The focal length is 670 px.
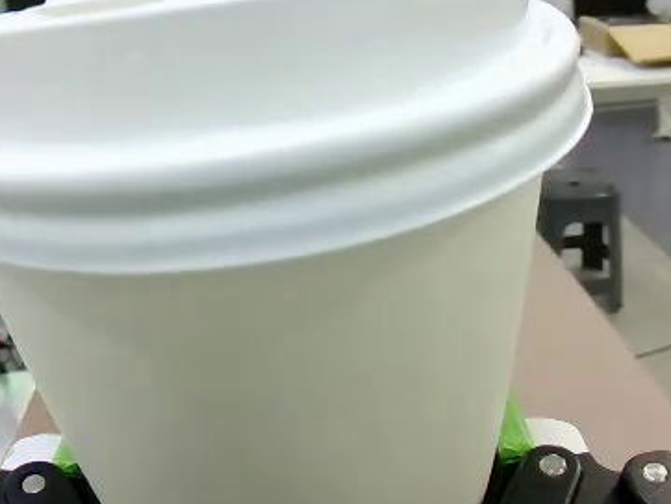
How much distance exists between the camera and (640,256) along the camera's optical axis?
2385mm

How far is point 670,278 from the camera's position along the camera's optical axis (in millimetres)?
2207

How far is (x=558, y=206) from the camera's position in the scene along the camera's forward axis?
2.020 metres

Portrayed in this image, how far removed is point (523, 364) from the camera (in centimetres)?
62.7

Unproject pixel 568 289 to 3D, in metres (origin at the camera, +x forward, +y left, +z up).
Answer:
(0.728, -0.261, -0.045)

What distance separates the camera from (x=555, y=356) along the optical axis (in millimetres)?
631

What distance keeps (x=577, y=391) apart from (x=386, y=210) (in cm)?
58.3

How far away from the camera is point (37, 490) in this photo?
94 mm

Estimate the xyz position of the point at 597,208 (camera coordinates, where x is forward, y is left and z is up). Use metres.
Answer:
(2.016, -0.827, 0.125)

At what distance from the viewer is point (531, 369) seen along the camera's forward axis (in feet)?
2.029

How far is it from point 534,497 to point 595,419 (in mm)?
503

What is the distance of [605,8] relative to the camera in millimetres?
5807
